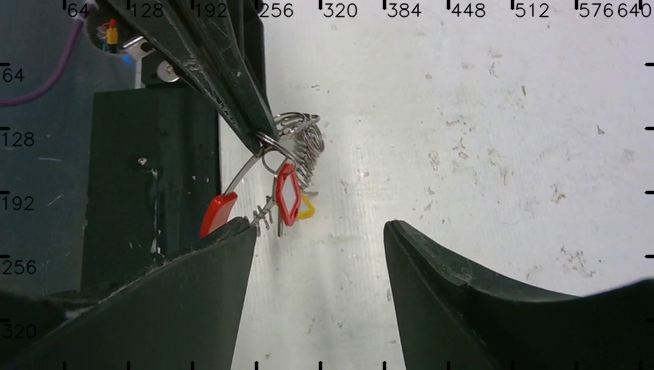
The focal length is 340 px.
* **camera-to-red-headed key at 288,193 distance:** 18.6 cm.
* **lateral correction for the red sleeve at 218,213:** Left.
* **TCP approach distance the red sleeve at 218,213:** 1.5 cm.
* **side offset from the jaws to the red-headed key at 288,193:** Left 1.7 cm.
